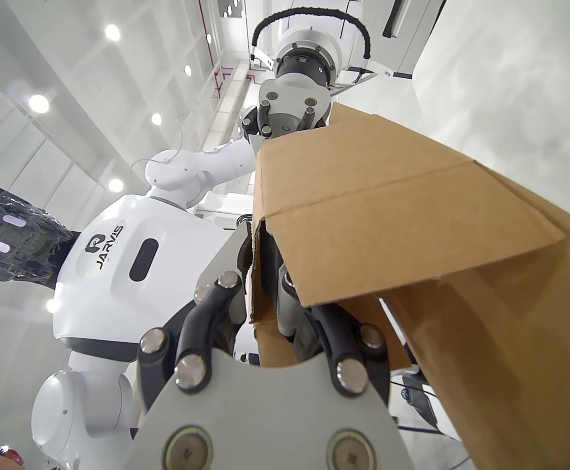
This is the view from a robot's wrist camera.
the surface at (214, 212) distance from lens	4.36 m
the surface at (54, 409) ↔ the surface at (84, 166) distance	4.30 m
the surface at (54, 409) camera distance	0.27 m
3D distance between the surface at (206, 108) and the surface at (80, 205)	3.65 m
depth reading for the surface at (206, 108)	5.39 m
